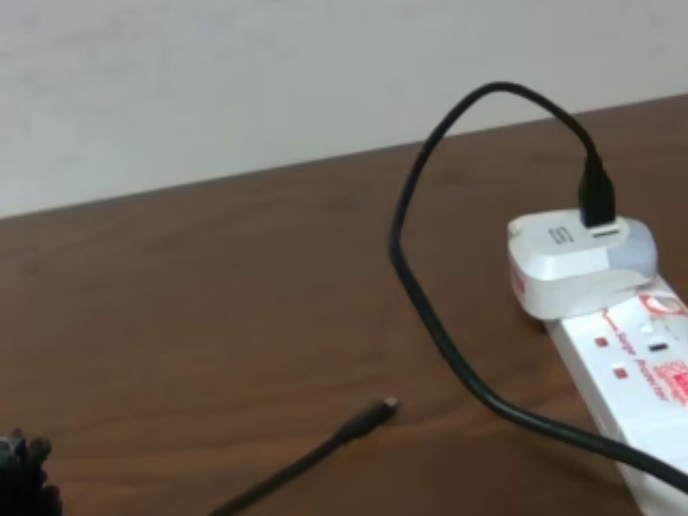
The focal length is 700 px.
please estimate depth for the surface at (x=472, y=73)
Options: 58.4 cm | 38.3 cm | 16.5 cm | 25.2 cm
58.4 cm

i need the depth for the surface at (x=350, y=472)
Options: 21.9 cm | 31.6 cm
31.6 cm

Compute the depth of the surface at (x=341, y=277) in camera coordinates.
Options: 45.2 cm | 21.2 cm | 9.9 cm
45.2 cm

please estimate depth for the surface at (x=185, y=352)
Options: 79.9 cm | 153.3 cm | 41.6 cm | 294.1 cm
41.6 cm

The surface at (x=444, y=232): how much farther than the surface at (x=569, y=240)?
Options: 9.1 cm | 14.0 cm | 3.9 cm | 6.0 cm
14.0 cm

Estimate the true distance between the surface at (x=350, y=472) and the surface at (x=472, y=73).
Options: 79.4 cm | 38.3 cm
38.3 cm

